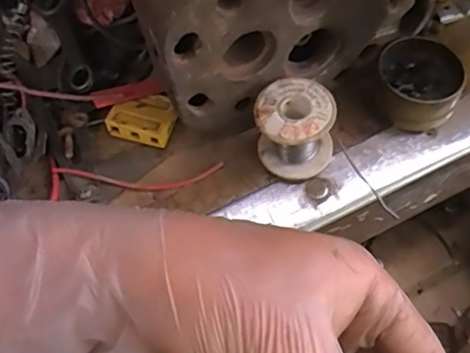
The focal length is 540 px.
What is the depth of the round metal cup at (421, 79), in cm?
41.8
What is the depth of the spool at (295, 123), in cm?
38.7
